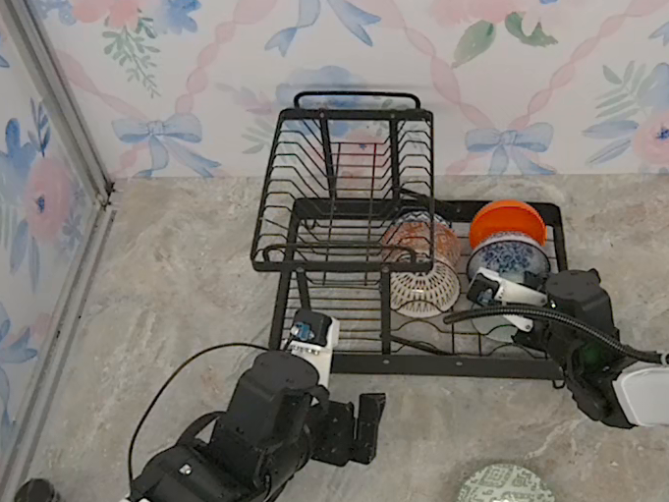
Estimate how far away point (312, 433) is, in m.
0.69
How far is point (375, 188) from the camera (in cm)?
95.9
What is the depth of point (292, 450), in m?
0.65
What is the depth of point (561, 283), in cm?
79.6
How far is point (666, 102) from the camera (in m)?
1.15
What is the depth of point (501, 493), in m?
0.88
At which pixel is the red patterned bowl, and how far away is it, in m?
(419, 236), 0.821 m
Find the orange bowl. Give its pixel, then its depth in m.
(501, 217), 1.073 m
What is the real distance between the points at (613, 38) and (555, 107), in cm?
14.0
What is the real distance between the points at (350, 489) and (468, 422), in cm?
17.6
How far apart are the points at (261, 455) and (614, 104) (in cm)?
82.3
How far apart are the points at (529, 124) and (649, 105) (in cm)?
18.8
